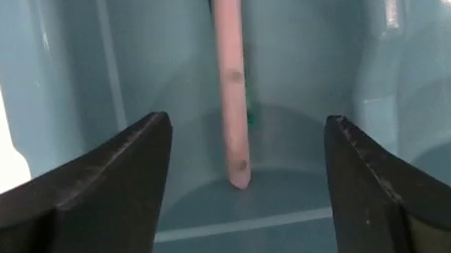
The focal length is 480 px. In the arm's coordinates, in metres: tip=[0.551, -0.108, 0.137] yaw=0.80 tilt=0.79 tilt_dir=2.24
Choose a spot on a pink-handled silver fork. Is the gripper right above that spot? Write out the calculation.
Pink-handled silver fork: at (230, 62)
Spot straight below the gripper: (230, 87)
Error right in the image ≈ -0.001 m
Error up in the image ≈ 0.012 m
Image right, in the arm's axes = (cos(yaw), sin(yaw)) = (cos(0.80), sin(0.80)) = (0.697, 0.717)
Image up, in the arm's axes = (-sin(yaw), cos(yaw)) = (-0.717, 0.697)
Move = error right × image right + error up × image up = -0.001 × (0.697, 0.717) + 0.012 × (-0.717, 0.697) = (-0.009, 0.008) m
New position = tip + move = (0.551, -0.108) + (-0.009, 0.008) = (0.542, -0.100) m
Length of the move = √((-0.009)² + 0.008²) = 0.012 m
Lined up (within 0.02 m)? 0.012 < 0.02, so yes
